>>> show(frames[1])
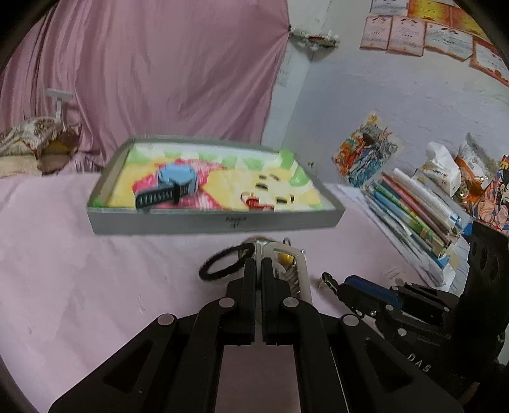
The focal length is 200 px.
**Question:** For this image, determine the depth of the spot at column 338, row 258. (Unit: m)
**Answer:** 0.245m.

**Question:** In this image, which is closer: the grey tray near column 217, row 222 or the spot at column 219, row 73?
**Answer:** The grey tray near column 217, row 222.

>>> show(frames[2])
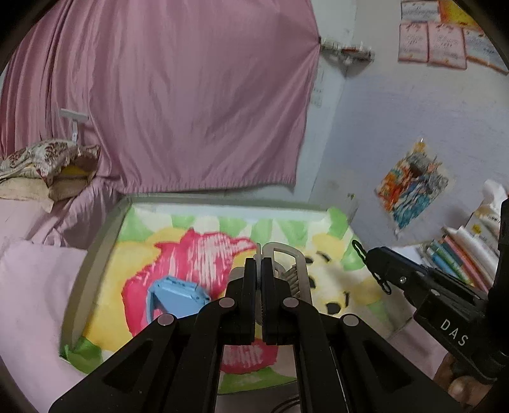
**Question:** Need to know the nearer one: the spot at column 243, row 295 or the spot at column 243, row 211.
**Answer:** The spot at column 243, row 295.

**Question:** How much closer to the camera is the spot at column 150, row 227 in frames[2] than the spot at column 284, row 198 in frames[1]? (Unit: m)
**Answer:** 0.078m.

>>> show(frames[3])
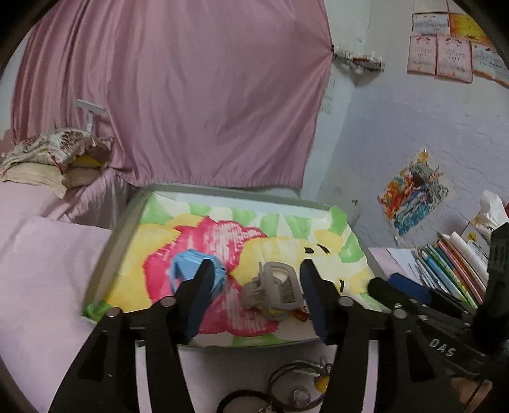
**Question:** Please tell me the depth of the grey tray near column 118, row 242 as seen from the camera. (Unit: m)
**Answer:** 0.192m.

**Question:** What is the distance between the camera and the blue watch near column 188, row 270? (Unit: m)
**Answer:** 0.179m.

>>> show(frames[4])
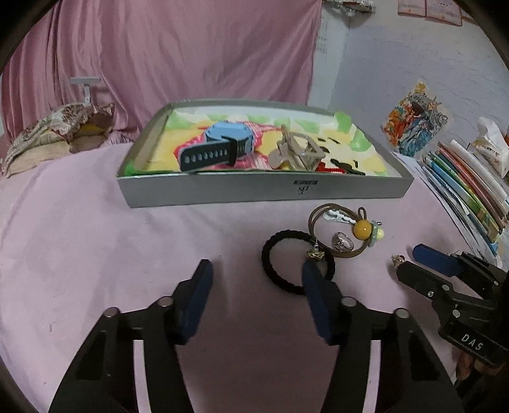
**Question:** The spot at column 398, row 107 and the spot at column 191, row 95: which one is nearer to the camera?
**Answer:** The spot at column 398, row 107.

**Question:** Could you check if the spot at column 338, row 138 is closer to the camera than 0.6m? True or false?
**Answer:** True.

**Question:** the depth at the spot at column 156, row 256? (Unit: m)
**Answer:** 0.128m.

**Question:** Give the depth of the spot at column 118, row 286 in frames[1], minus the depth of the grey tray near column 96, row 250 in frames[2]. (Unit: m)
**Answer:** -0.031m.

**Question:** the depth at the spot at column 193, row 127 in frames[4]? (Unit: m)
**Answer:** 0.284m.

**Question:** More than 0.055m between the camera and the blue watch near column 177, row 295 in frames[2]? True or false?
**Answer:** True.

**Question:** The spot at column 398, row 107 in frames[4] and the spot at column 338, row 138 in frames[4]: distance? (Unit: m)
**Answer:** 0.714m.

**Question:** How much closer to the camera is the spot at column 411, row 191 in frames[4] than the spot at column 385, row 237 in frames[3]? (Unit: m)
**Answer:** 0.547m.

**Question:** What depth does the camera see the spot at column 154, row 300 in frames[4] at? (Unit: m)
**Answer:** 0.106m.

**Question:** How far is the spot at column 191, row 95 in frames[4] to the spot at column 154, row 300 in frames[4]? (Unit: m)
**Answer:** 1.187m.

